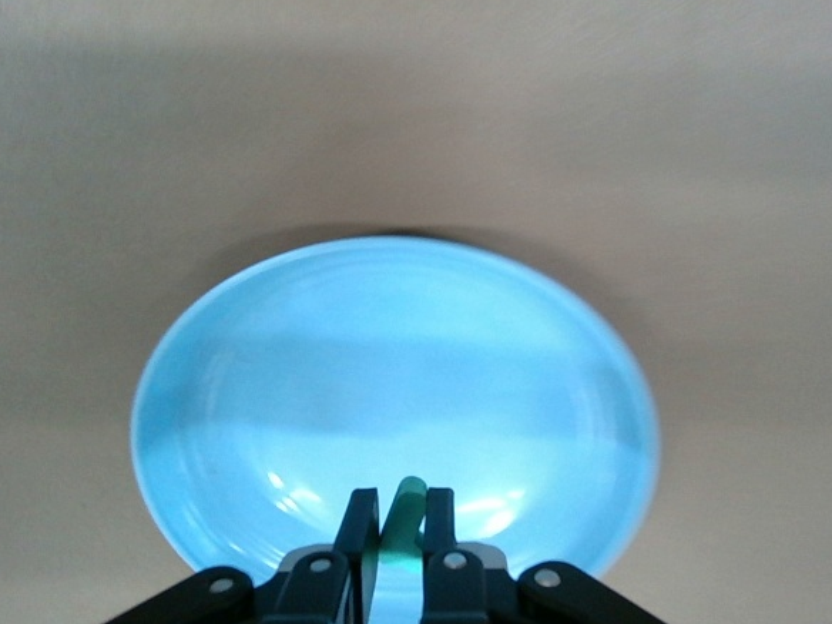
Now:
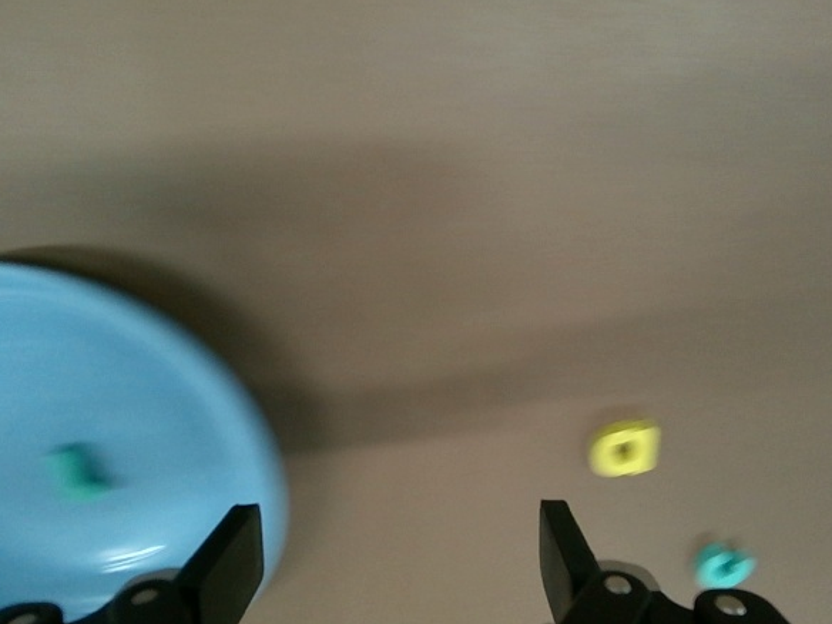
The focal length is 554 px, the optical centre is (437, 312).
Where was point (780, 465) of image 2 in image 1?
out of view
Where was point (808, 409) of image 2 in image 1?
out of view
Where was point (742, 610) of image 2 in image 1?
on the gripper
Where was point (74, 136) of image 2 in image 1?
[550, 120]
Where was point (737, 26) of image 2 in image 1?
out of view
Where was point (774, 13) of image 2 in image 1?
out of view
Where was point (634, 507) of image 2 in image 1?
out of view
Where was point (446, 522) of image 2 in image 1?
[729, 551]
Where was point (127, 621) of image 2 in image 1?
on the gripper
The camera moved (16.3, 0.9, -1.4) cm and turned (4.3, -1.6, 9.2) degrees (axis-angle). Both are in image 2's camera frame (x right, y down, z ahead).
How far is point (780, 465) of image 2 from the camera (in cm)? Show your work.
In image 1: out of view, so can't triangulate
Depth ~ 26.6 cm
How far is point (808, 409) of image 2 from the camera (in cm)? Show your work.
In image 1: out of view, so can't triangulate
Depth ~ 25.5 cm
